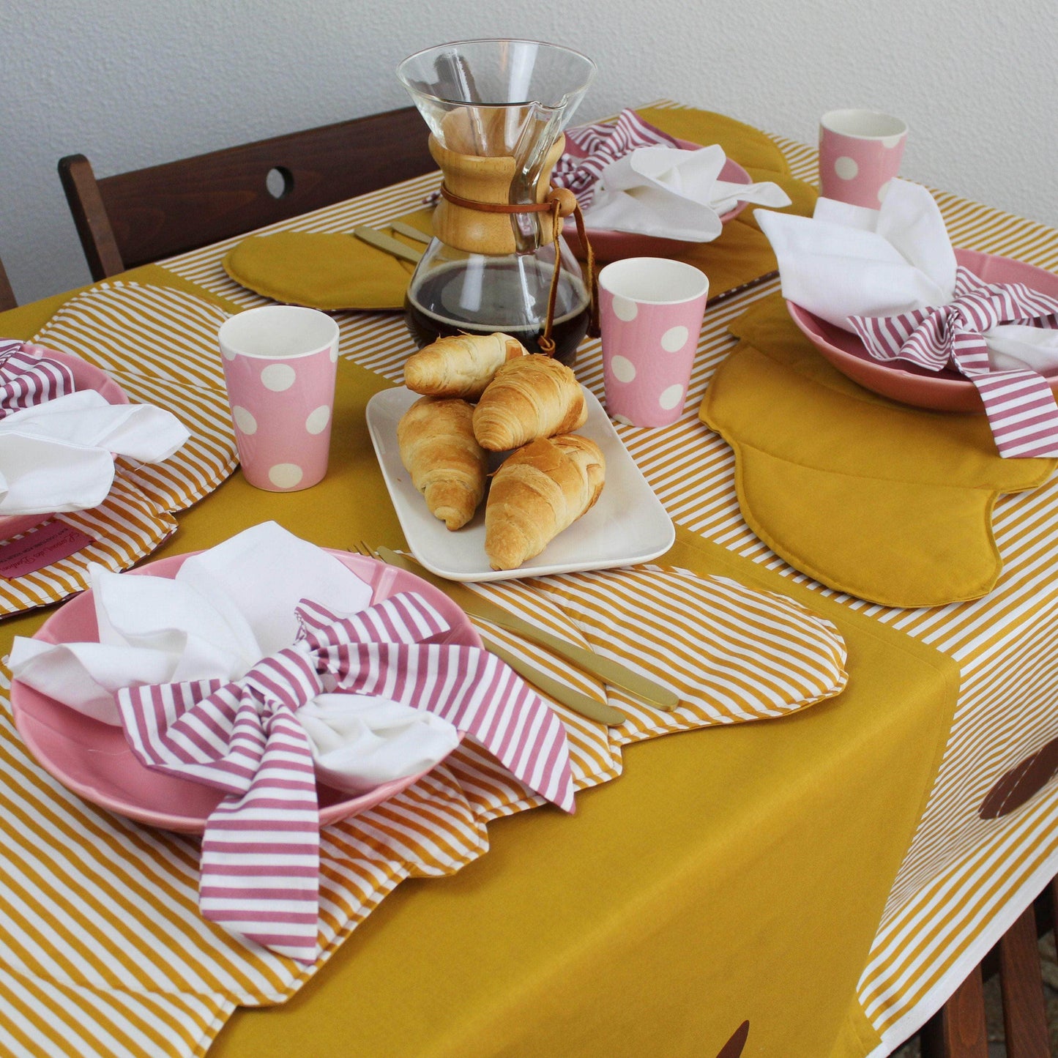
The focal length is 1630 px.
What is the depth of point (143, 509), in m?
0.96
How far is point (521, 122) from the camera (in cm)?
98.8
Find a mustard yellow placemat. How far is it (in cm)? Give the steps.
Location: (387, 276)
Opposite edges: (235, 280), (810, 187)
Size in pixels = sqrt((810 - 235)^2 + (280 - 187)^2) = 582 px
True size: about 46.0 cm
Depth = focal length * true size / size in pixels = 1630 * 46.0 / 582 = 128.8 cm
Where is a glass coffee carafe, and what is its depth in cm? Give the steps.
Location: (498, 192)
Opposite edges: (495, 40), (501, 329)
Size in pixels = sqrt((501 - 495)^2 + (329 - 40)^2) = 289 px
True size: about 18.6 cm
Depth = focal length * true size / size in pixels = 1630 * 18.6 / 289 = 104.9 cm
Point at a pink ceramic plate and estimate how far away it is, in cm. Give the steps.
Location: (112, 755)
Opposite edges: (36, 758), (477, 637)
Size in pixels = sqrt((477 - 36)^2 + (758 - 637)^2) = 457 px
True size: about 21.3 cm
Depth = focal length * true size / size in pixels = 1630 * 21.3 / 457 = 76.0 cm
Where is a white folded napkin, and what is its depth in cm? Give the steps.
Location: (228, 642)
Opposite edges: (16, 639), (454, 728)
Size in pixels = sqrt((454 - 16)^2 + (728 - 639)^2) = 447 px
True size: about 21.0 cm
Depth = focal length * true size / size in pixels = 1630 * 21.0 / 447 = 76.6 cm
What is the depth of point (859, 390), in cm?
110.9
